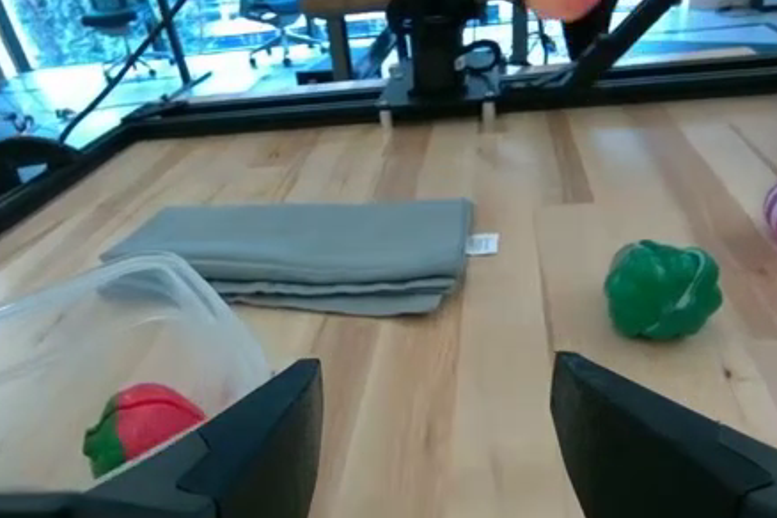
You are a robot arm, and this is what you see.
<question>Does the TCP fall short of the grey cloth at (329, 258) after 50 centimetres along its heading? Yes or no?</question>
<answer>No</answer>
<question>Quick one: lateral offset from the jaws to the grey cloth? Say it as you would aloud.</question>
<answer>Left by four centimetres</answer>
<question>How far is the pepper at (148, 414) from the tool's pointing line, up or down, in the wrist camera image? Say it as you would aloud.</question>
<answer>Down by seven centimetres</answer>
<question>So is the pepper at (148, 414) left of the fingers, or right of them?</question>
<answer>Left</answer>
<question>Does the TCP fall short of the pepper at (148, 414) after 4 centimetres along its heading? Yes or no?</question>
<answer>Yes</answer>
